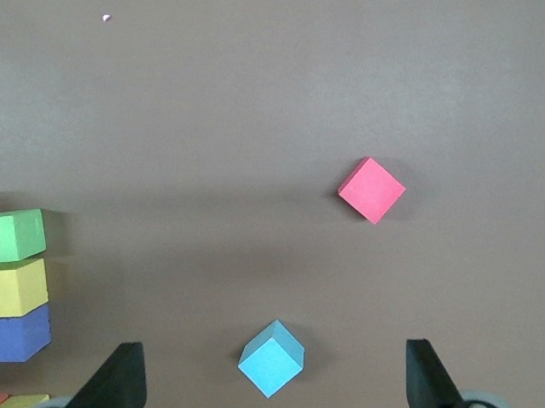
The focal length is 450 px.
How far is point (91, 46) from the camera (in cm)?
59.7
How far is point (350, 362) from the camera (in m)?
0.625
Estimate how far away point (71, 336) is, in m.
0.636
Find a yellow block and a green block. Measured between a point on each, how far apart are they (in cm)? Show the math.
Yellow block: at (10, 289), depth ≈ 56.5 cm
Green block: at (10, 235), depth ≈ 55.6 cm
Difference in the image plane ≈ 7.1 cm
Depth difference = 56.5 - 55.6 = 0.9 cm
Distance = √(difference in the image plane² + depth difference²) = √(7.1² + 0.9²) = 7.2 cm
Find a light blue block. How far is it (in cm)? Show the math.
Pixel: (271, 360)
Opposite edges: (250, 378), (295, 338)
Size in pixels = √((295 - 250)² + (378 - 338)²) = 60 px
Actual size ≈ 7.8 cm
Distance = focal length · actual size / size in pixels = 450 · 7.8 / 60 = 58.5 cm
